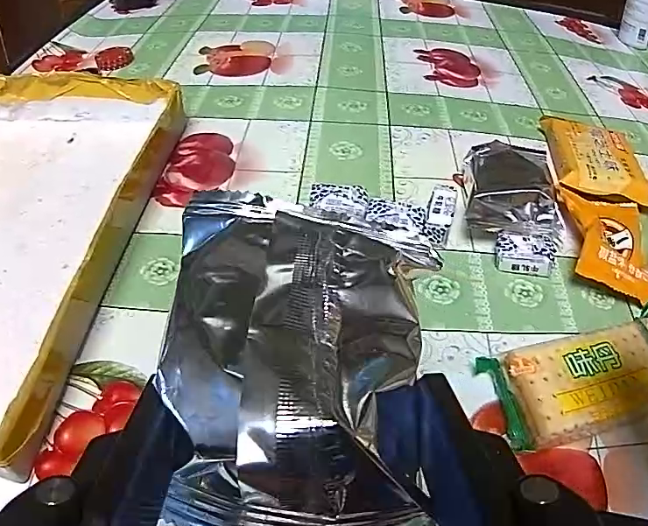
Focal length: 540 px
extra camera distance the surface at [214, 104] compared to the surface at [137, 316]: 158 millimeters.
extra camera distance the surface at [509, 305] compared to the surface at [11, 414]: 95 millimeters.
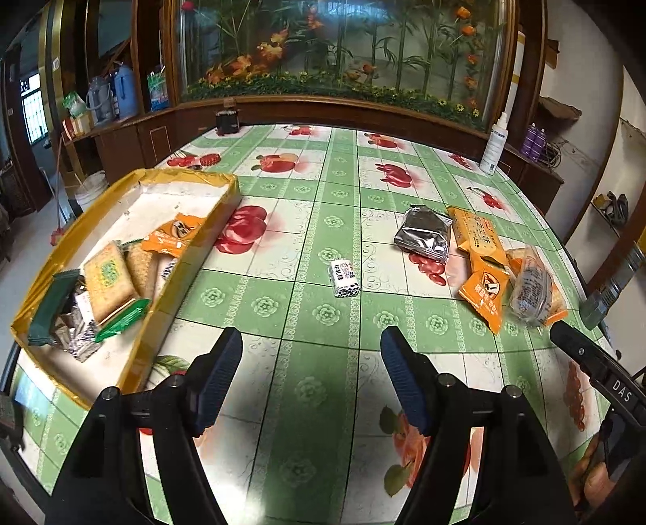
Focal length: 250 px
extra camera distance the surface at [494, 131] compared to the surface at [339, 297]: 202 millimeters.
